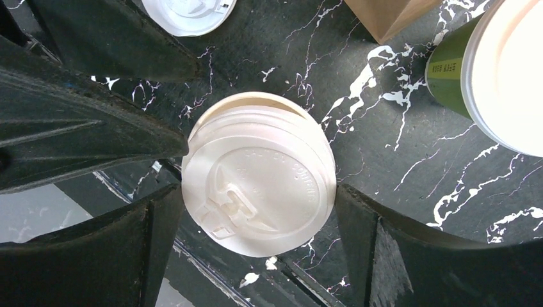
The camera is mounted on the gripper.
Operator: Measure the sideways offset of the white lid at (187, 17) from the jaws. I need it in mm.
Robot: left: 66
Operator: How far to go forward till I'm level with the white lid at (187, 17)? I need it in mm. Leave out the unit.
Robot: 172
